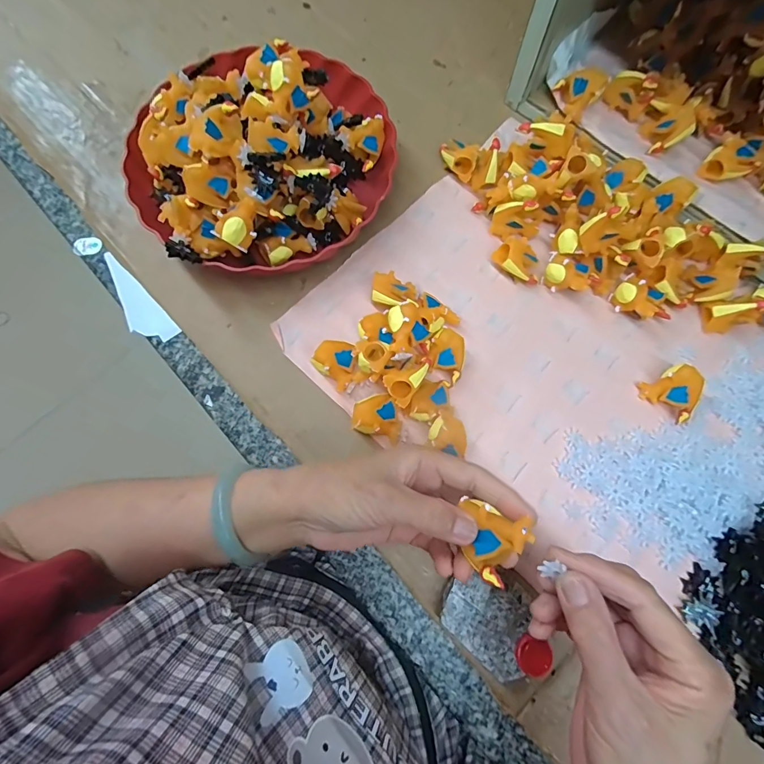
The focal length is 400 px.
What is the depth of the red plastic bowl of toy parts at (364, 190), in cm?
36.5
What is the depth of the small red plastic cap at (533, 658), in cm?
28.6
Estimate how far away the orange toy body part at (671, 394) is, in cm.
34.1
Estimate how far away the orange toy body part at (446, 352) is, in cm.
35.1
